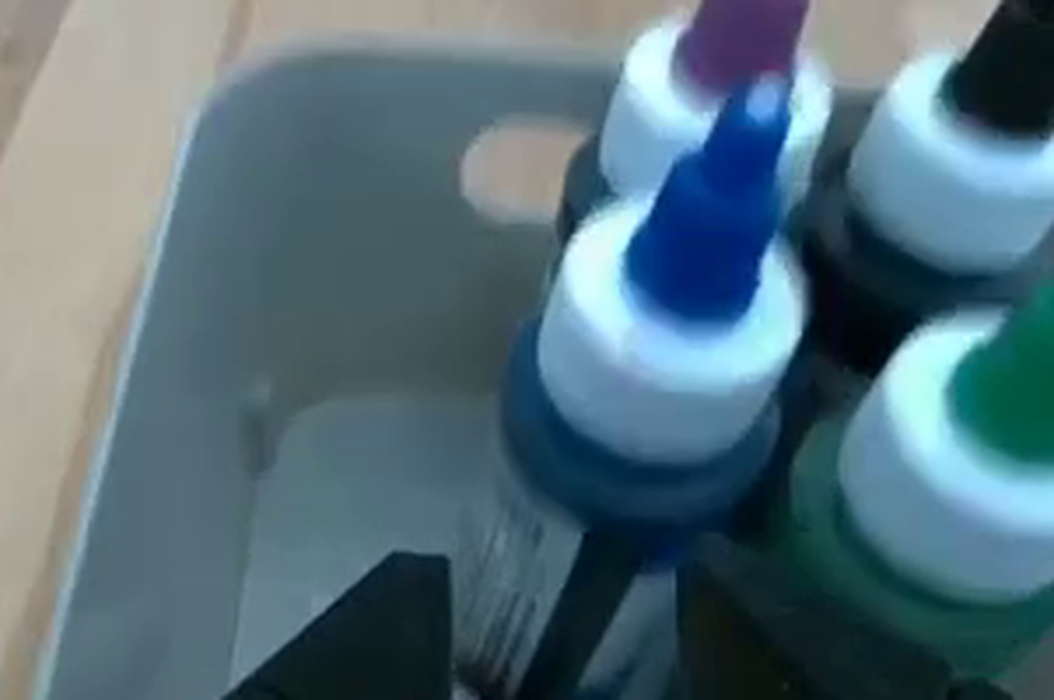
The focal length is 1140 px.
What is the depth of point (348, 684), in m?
0.073
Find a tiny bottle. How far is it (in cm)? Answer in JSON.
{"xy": [649, 358], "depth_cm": 11.6}
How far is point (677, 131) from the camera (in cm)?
13.5
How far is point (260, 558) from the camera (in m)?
0.203
